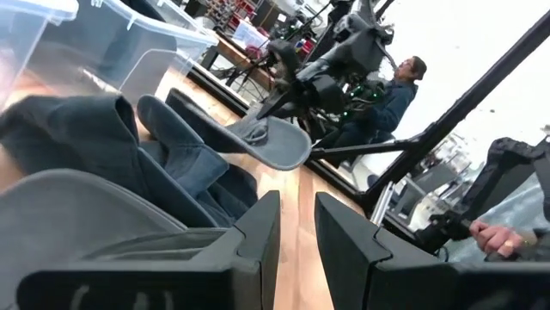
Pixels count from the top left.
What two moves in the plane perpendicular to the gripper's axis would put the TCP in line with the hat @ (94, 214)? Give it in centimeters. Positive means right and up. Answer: [-15, -5]
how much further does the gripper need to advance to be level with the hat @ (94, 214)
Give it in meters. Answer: 0.08
